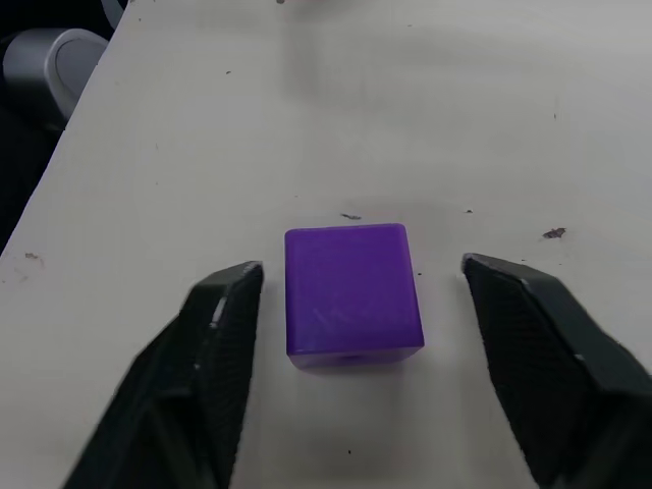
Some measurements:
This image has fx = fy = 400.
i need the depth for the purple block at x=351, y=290 3.5 in
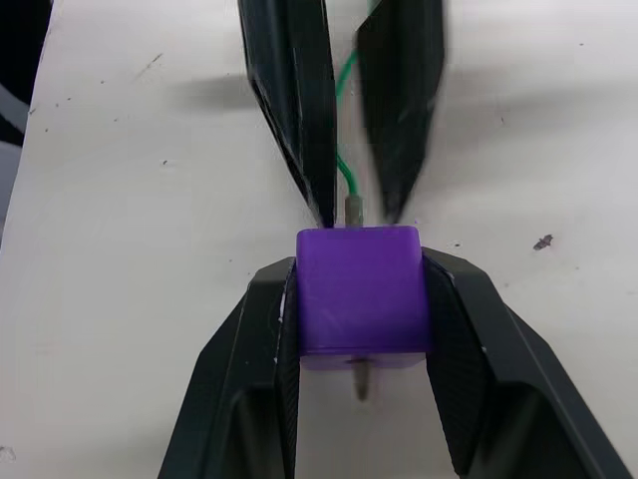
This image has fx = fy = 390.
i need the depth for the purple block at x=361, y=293 3.2 in
